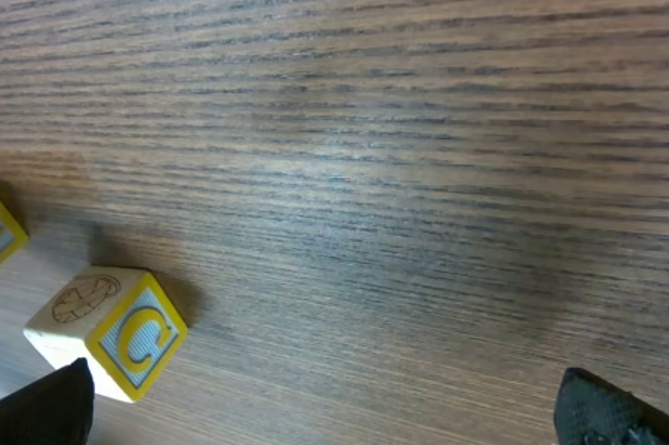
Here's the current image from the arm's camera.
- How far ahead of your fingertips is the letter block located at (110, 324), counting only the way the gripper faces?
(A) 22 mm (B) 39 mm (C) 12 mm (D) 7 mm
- B
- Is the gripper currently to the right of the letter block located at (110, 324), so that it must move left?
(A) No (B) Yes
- B
